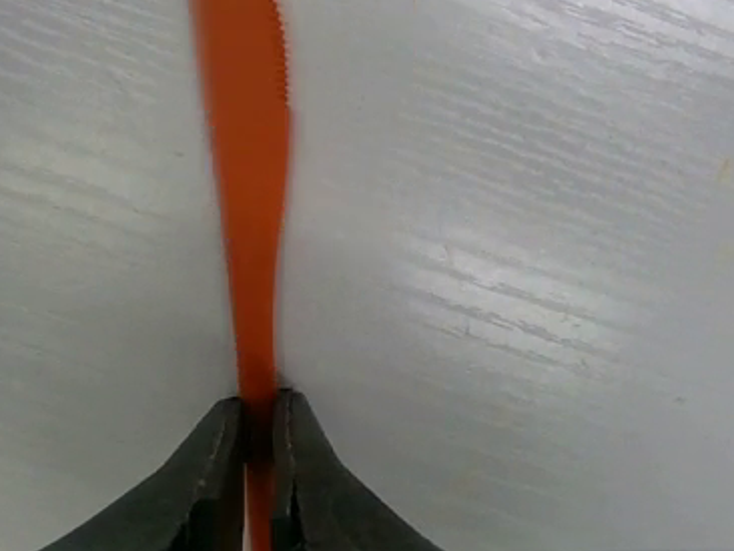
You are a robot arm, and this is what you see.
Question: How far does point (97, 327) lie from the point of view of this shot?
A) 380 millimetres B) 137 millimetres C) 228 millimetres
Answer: B

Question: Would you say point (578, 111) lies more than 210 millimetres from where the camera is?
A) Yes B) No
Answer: B

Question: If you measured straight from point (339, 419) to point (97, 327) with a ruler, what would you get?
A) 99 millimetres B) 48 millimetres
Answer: B

